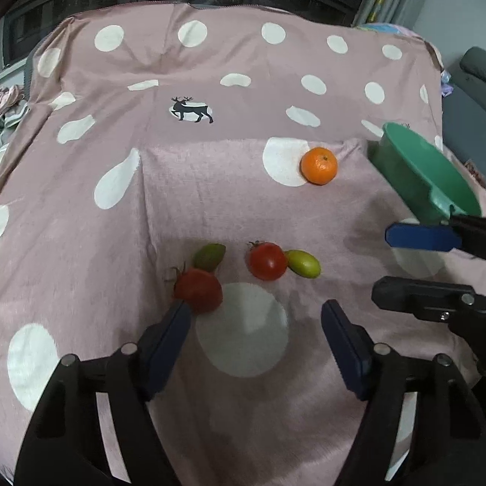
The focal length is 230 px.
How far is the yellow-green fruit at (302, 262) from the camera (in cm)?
19.2
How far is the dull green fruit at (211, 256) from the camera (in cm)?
17.9
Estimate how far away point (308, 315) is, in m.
0.17
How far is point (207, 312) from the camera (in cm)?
14.6
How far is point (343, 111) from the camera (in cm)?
44.5
